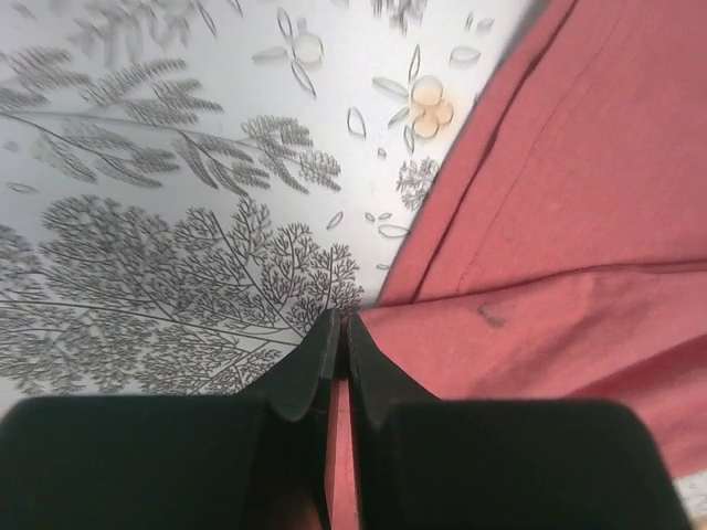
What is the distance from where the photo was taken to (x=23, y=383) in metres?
0.156

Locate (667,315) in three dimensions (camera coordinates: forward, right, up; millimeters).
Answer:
(167, 126, -18)

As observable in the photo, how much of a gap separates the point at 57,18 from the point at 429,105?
0.099 metres

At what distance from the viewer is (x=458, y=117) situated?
0.133 meters

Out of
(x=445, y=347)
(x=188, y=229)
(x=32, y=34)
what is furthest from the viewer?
(x=445, y=347)

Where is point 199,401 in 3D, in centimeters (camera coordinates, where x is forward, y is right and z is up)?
(3.4, -1.1, -1.0)

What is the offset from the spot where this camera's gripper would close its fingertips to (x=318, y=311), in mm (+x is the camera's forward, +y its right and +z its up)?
(11, -8, 2)

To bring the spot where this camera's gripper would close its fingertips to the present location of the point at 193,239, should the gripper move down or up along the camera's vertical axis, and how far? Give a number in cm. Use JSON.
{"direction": "up", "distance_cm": 2.8}

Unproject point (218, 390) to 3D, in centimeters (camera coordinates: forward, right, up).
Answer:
(17.2, -5.0, -4.8)

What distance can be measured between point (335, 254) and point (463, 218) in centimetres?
4.5

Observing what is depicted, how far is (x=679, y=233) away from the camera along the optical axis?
16.6 centimetres

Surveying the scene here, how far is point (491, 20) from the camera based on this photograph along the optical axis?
0.120m

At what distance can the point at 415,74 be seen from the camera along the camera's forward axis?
12.4cm

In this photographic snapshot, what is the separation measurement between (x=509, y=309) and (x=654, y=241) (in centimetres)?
6.4

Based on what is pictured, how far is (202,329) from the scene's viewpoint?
0.513 ft

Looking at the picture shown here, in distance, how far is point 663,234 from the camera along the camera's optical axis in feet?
0.542

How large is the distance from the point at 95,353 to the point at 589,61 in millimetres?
191

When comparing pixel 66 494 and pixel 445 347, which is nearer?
pixel 66 494

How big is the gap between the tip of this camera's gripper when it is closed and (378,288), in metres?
0.020

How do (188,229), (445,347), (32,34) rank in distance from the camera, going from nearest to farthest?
(32,34) → (188,229) → (445,347)

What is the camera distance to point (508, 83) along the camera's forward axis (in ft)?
0.425

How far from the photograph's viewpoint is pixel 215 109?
0.397 ft

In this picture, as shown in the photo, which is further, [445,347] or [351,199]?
[445,347]

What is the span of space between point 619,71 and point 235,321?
0.151 meters

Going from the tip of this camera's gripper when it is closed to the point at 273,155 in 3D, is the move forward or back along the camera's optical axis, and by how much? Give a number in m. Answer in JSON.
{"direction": "back", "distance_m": 0.020}

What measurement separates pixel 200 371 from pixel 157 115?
0.094 metres

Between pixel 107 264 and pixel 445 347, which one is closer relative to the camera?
pixel 107 264
